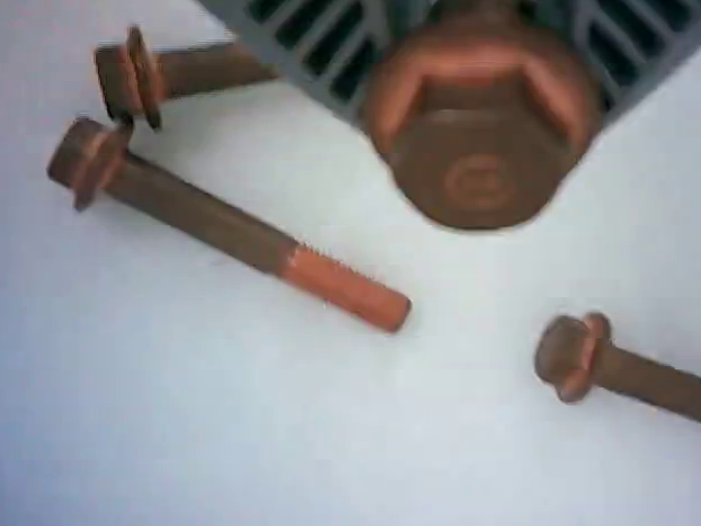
- the surface at x=105, y=301 depth estimate: 24.2 centimetres.
- camera proximity the surface at x=169, y=108 vs the surface at x=580, y=375: The surface at x=580, y=375.
- the surface at x=557, y=258 distance from lens: 22.0 centimetres.
- sensor-to-surface at x=187, y=145 distance: 23.4 centimetres.
- the surface at x=105, y=301 ↔ the surface at x=657, y=193 distance: 24.9 centimetres.
- estimated 3D distance, the surface at x=169, y=108 to the surface at x=557, y=258: 18.5 centimetres.
- camera depth of the surface at x=211, y=29: 22.9 centimetres.
- the surface at x=187, y=145 ↔ the surface at x=211, y=29 distance: 5.3 centimetres.
